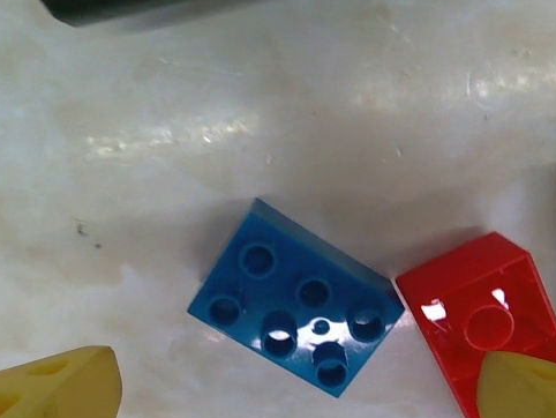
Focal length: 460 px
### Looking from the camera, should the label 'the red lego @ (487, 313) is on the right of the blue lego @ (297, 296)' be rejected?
No

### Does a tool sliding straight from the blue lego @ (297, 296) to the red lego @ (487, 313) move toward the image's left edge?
No

